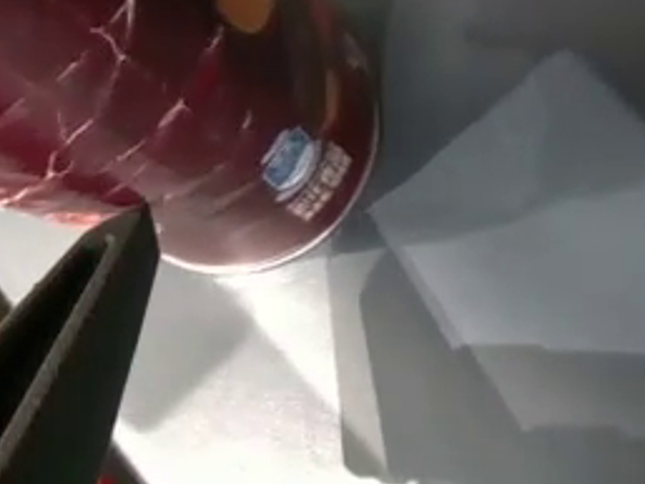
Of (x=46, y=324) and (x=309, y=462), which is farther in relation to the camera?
(x=309, y=462)

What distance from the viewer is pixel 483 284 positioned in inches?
7.32

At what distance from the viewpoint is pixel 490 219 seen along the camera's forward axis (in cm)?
18.9

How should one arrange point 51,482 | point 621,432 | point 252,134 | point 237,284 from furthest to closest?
point 237,284 > point 621,432 > point 252,134 > point 51,482

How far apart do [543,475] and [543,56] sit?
0.10 meters

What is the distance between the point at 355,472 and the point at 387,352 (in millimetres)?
28

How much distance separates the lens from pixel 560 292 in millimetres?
181

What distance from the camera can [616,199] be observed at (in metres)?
0.18

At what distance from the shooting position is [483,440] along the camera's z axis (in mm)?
179

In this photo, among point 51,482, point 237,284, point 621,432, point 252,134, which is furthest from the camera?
point 237,284

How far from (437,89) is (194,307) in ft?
0.26

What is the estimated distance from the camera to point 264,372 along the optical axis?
0.20 m

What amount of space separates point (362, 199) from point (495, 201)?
1.24 inches

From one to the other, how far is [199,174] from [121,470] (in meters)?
0.09

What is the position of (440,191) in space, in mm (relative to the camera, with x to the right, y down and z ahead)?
(28, -12, 193)

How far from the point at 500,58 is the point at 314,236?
62 millimetres

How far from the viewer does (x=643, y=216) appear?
18.0 cm

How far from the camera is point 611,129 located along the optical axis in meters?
0.18

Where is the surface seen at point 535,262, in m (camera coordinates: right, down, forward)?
(0.049, 0.005, 0.184)

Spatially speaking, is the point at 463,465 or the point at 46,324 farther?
the point at 463,465

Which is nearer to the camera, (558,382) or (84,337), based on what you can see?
(84,337)

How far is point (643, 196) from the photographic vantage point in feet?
0.59

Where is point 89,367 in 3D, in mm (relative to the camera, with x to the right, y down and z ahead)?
(-27, 15, 101)
